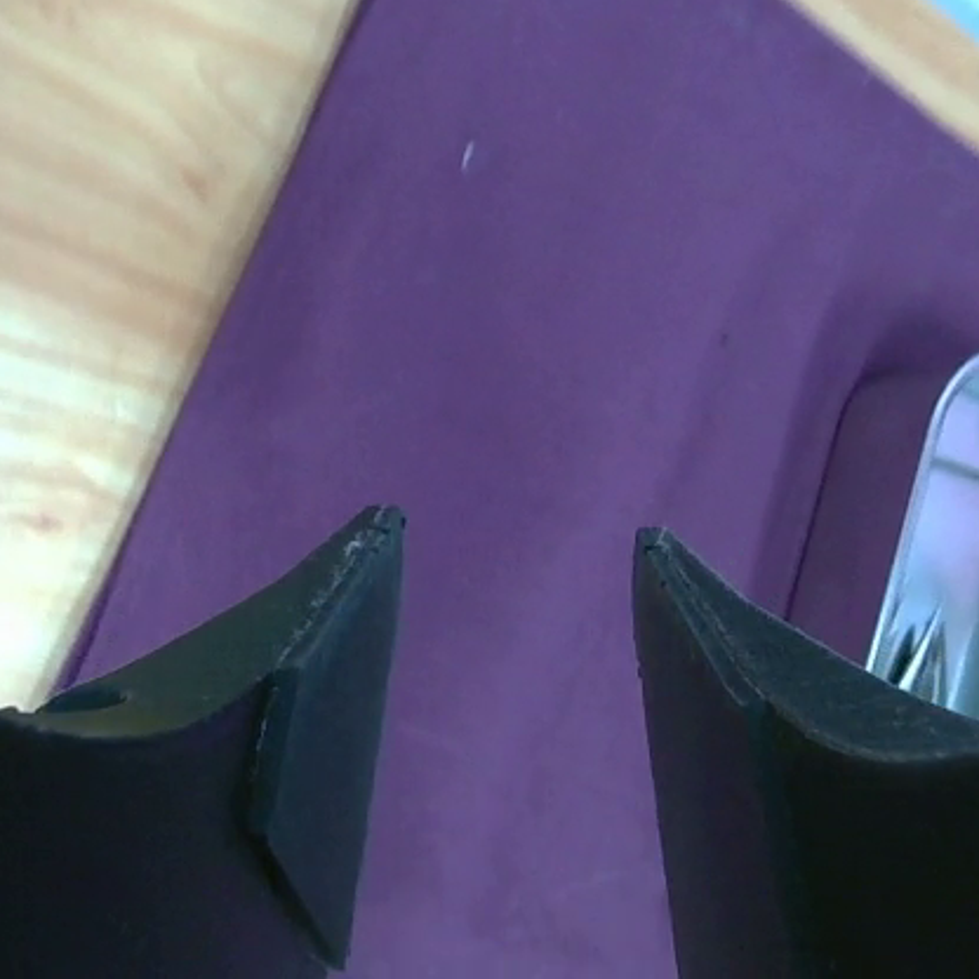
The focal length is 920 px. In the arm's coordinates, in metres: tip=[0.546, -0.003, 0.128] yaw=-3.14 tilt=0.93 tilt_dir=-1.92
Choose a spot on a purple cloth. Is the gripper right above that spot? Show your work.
Purple cloth: at (605, 227)
Where the gripper would land: (351, 480)
Offset right in the image: about 0.073 m
Offset up in the image: about 0.074 m
Image right, in the arm's axes = (cos(yaw), sin(yaw)) = (cos(-3.14), sin(-3.14)) = (-1.000, -0.002)
Image up, in the arm's axes = (-sin(yaw), cos(yaw)) = (0.002, -1.000)
Move = offset right * image right + offset up * image up = 0.073 * (-1.000, -0.002) + 0.074 * (0.002, -1.000) = (-0.073, -0.074) m
New position = tip + move = (0.546, -0.003) + (-0.073, -0.074) = (0.473, -0.077) m
Distance to move = sqrt((-0.073)^2 + (-0.074)^2) = 0.104 m
Lined up (within 0.02 m)? 0.104 >= 0.02, so no
